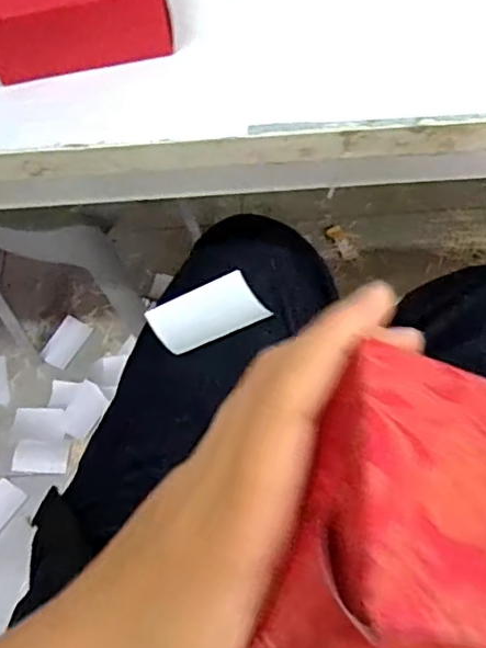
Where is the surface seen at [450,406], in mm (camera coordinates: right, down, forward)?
(52, 20, 156)

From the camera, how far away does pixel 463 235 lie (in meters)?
1.14

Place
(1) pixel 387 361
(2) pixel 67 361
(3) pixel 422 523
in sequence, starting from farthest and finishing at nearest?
1. (2) pixel 67 361
2. (1) pixel 387 361
3. (3) pixel 422 523

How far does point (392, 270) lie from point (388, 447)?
1.00 m

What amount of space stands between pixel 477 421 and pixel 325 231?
1.01 metres

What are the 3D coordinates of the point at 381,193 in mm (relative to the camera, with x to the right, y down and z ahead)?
(261, -246, 1175)

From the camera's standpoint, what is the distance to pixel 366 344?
6.17 inches

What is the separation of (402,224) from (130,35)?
881 millimetres

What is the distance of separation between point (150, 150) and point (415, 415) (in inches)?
10.44

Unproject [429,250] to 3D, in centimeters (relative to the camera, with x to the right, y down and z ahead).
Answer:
(33.3, -13.2, 111.7)

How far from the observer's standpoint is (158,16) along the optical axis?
0.36 metres

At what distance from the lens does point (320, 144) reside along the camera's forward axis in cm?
35.8

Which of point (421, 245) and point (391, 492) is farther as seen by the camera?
point (421, 245)

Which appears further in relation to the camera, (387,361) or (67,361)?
(67,361)

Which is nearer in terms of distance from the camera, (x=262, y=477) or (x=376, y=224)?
(x=262, y=477)

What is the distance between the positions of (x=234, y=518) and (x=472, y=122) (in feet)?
0.91

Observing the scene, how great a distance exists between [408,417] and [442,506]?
0.069ft

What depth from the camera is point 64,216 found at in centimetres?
66.0

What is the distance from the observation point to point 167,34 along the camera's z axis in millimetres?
368

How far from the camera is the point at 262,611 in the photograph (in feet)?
0.51

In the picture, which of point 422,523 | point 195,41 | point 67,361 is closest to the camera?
point 422,523

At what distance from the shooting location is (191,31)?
38.2 centimetres

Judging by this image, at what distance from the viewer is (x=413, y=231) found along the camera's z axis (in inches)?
45.62
